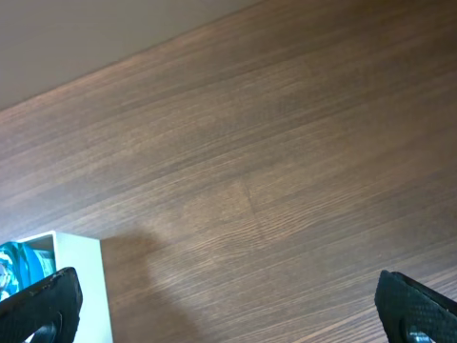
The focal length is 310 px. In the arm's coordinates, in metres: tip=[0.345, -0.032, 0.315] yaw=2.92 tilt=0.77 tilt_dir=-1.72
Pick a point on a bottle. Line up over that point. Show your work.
Bottle: pixel (20, 265)
Spot straight below the gripper: (255, 279)
Error right in the image ≈ -0.235 m
Error up in the image ≈ 0.012 m
Image right, in the arm's axes = (cos(yaw), sin(yaw)) = (cos(2.92), sin(2.92)) = (-0.976, 0.220)
Image up, in the arm's axes = (-sin(yaw), cos(yaw)) = (-0.220, -0.976)
Move = error right × image right + error up × image up = -0.235 × (-0.976, 0.220) + 0.012 × (-0.220, -0.976) = (0.227, -0.063) m
Goal = tip + move = (0.345, -0.032) + (0.227, -0.063) = (0.572, -0.095) m
Length of the move = √(0.227² + (-0.063)²) = 0.236 m
Lined up before the move (within 0.02 m)? 0.236 ≥ 0.02, so no
